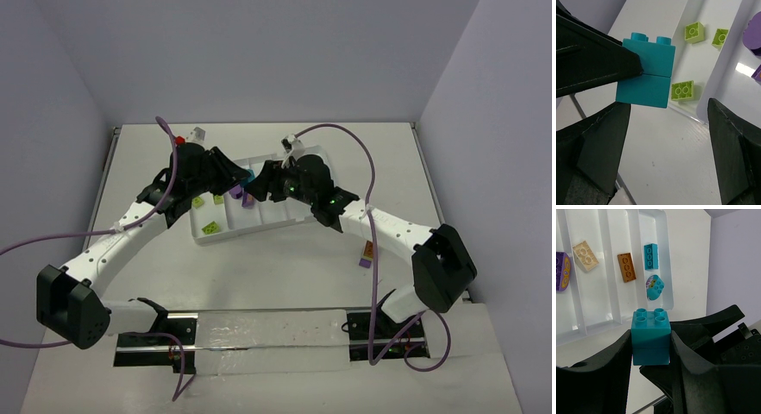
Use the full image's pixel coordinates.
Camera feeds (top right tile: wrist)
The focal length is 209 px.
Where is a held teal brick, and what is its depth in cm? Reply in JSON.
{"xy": [647, 77], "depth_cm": 12.6}
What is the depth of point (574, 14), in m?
0.597
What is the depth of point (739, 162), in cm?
7.8
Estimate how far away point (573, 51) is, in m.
0.117
